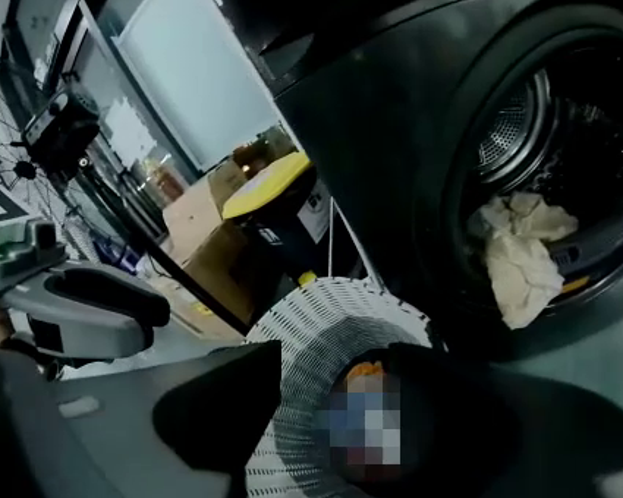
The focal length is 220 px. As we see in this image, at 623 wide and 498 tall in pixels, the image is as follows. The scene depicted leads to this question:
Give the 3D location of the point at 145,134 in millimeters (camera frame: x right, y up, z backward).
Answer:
(-1275, 846, -1376)

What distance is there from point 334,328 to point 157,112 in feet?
5.803

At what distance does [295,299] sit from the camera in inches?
18.98

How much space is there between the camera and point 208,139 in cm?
136.3

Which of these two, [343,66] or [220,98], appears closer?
[343,66]

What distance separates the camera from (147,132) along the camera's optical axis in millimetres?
1363

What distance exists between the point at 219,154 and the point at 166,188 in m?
0.442

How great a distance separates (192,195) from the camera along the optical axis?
1.086 meters

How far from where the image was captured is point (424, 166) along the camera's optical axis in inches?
7.35

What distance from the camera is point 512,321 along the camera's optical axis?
0.246 metres

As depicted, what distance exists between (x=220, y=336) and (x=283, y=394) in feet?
2.552

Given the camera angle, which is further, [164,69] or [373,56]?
[164,69]

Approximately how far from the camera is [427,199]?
0.211 meters

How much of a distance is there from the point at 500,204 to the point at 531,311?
0.251 meters

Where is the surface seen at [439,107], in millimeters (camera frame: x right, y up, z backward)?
(103, 117, -145)

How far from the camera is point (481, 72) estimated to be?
0.114 metres

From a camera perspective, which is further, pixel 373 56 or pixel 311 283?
pixel 311 283

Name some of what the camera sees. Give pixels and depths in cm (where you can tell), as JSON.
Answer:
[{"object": "basket", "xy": [286, 476]}, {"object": "washing machine", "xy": [458, 59], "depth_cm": 11.3}]
